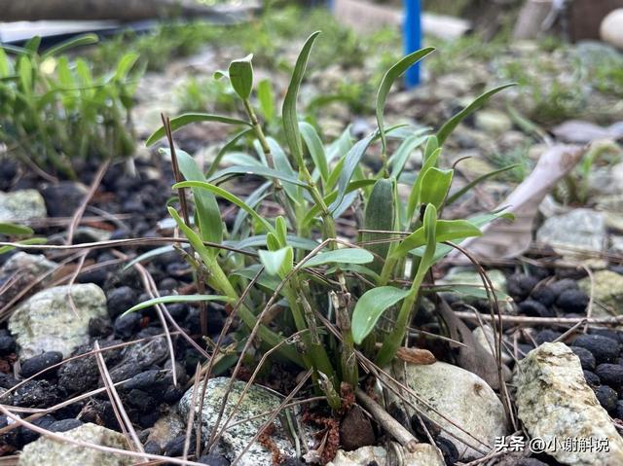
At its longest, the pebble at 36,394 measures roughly 1.7 cm.
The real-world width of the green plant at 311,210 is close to 12.8 cm.
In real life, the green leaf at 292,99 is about 4.9 cm long.
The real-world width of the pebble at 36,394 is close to 1.0 cm.
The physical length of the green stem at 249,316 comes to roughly 4.9 cm.
